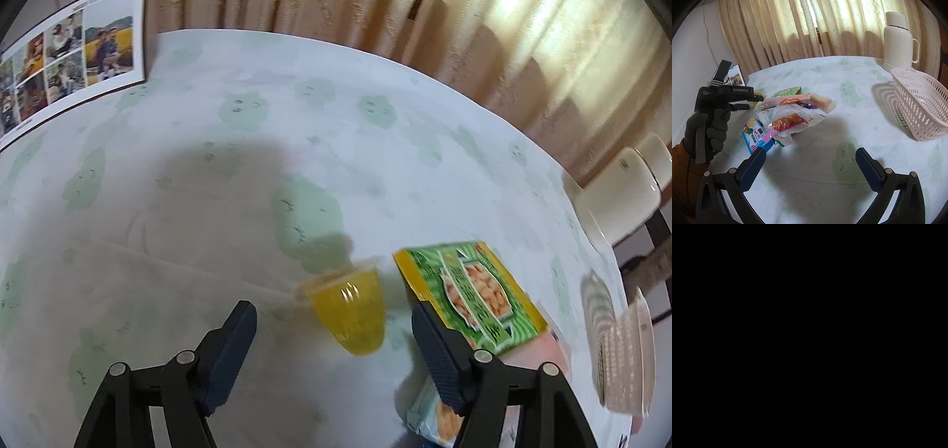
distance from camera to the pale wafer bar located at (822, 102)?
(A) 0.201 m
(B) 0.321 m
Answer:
(A)
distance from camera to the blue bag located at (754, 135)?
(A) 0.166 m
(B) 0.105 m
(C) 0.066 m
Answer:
(A)
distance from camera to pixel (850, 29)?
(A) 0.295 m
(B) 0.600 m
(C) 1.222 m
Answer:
(B)
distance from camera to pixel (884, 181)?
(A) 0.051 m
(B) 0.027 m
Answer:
(A)
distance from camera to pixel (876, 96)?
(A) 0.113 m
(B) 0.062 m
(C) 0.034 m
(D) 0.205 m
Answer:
(D)
